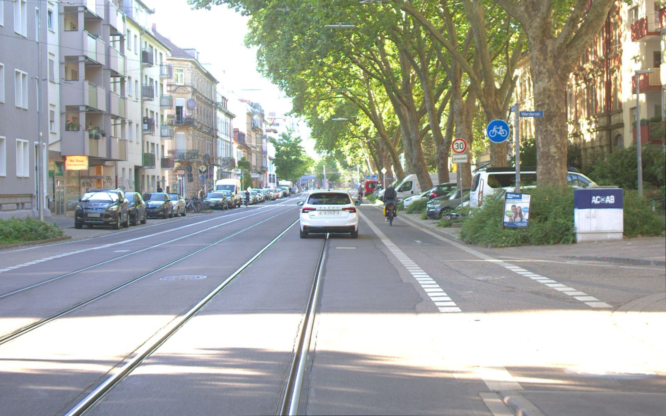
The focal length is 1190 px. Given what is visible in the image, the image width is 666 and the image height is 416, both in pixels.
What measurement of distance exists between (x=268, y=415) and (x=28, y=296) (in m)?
9.98

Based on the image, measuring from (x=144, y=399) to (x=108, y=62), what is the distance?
65.2 meters

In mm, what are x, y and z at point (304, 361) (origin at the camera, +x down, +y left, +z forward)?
(1379, 229, 10459)

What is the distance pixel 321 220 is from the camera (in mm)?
33729

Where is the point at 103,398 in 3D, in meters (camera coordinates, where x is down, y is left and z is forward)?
(1.40, 1.65, 8.63)

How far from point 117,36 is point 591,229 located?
50228 millimetres

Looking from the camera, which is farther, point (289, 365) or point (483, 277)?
point (483, 277)

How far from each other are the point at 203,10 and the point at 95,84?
24.8m

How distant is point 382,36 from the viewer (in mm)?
64054

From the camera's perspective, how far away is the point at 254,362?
33.8 ft

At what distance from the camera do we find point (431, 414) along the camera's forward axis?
8149 millimetres

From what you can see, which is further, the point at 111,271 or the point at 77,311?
the point at 111,271

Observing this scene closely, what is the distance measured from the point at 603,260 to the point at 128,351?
15.7 metres

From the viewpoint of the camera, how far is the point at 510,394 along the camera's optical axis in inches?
354

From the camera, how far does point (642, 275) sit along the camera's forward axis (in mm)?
19970

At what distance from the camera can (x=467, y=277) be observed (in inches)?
778

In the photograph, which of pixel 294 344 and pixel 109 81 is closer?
pixel 294 344

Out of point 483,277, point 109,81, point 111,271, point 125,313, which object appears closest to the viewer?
point 125,313

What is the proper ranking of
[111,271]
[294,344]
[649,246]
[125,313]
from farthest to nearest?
[649,246]
[111,271]
[125,313]
[294,344]

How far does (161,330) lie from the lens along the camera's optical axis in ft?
41.6

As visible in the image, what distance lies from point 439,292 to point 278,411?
29.5 ft

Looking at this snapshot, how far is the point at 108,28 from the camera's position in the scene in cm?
7202

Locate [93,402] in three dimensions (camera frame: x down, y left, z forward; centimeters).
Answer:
(141, 169, 850)
